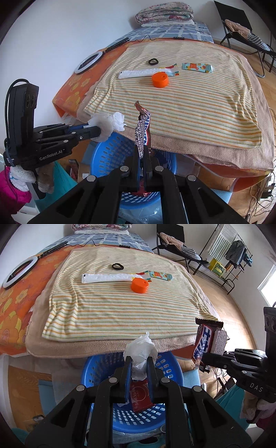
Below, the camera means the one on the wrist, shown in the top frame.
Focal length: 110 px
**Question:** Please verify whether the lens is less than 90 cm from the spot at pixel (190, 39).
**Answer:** Yes

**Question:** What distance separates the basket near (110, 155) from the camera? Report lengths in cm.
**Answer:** 36.6 cm

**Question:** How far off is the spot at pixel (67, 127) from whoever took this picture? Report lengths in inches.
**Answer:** 6.7 in

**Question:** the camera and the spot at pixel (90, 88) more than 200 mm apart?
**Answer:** Yes

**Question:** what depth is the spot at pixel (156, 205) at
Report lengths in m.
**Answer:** 0.348 m

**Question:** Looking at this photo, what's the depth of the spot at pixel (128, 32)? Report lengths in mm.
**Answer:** 1046 mm

